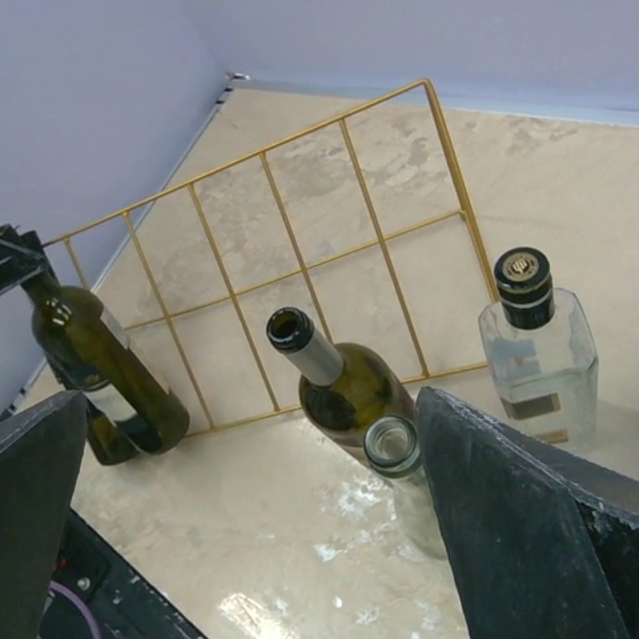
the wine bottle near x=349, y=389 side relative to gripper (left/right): right
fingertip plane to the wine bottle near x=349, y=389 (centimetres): 17
